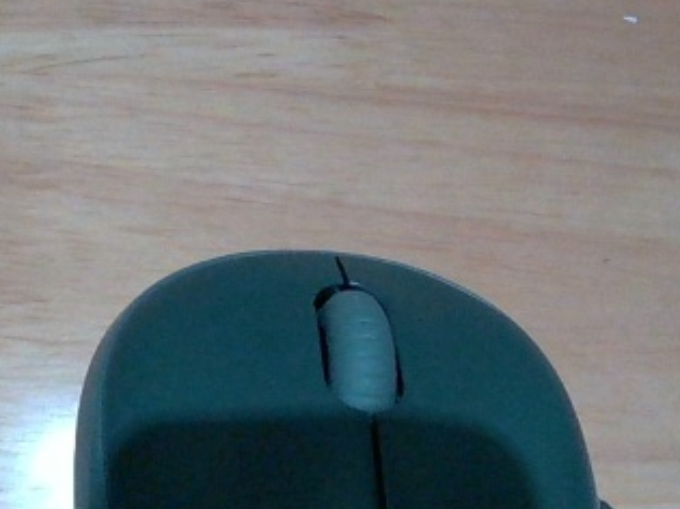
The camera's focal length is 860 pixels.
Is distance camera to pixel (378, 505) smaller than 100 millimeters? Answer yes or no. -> Yes.
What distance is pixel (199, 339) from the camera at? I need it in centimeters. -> Approximately 9.3 centimeters.
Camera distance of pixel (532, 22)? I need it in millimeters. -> Approximately 194 millimeters.
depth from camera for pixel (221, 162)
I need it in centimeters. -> Approximately 15.8 centimeters.
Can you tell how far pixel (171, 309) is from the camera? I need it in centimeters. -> Approximately 9.7 centimeters.
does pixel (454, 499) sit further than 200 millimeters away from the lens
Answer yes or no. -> No.
